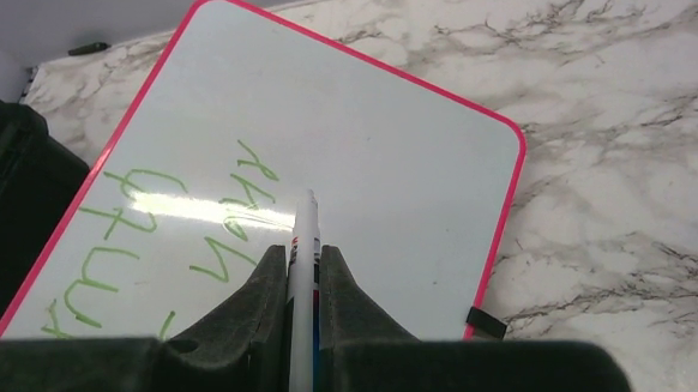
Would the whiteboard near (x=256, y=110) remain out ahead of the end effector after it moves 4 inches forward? yes
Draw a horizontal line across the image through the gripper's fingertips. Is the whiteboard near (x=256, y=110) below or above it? above
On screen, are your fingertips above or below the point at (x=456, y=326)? above
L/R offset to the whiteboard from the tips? 1.9 inches to the left
